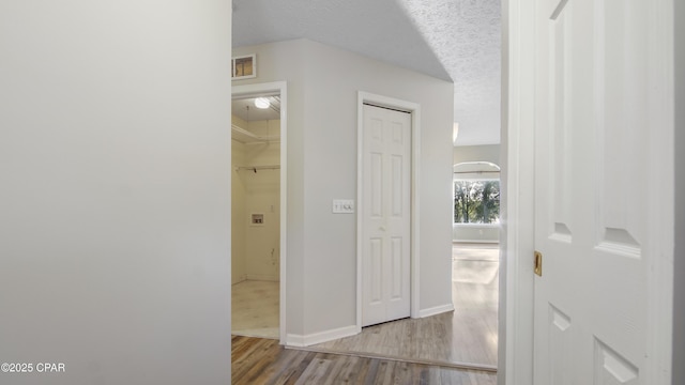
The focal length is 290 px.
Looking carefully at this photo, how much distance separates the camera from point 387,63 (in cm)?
284

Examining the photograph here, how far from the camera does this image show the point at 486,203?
8.55 m

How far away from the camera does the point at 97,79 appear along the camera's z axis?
0.78 metres

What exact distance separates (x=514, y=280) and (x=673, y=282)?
0.64 meters

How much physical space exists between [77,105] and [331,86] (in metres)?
2.03

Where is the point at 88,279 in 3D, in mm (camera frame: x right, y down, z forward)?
(-664, 228, 753)

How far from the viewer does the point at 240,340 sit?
2.50 m

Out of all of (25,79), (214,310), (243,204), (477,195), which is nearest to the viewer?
(25,79)

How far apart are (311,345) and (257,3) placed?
8.63 feet

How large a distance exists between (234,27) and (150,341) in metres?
2.26

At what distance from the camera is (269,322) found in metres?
2.90

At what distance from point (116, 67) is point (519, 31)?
1345mm

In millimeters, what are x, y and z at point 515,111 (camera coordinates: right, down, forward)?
(640, -299, 1067)

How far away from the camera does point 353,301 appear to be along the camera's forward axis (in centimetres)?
262

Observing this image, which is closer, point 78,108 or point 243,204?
point 78,108

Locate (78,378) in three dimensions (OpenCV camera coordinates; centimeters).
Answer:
(-67, 47, 73)

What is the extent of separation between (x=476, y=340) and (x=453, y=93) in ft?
8.34

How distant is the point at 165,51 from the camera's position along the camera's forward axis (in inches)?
39.4

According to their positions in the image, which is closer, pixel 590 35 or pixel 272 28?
pixel 590 35

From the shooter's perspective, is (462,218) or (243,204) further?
(462,218)

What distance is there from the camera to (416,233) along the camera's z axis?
3.01 m

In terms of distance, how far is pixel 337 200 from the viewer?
2570mm

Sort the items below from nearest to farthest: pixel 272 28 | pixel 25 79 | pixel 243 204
pixel 25 79, pixel 272 28, pixel 243 204
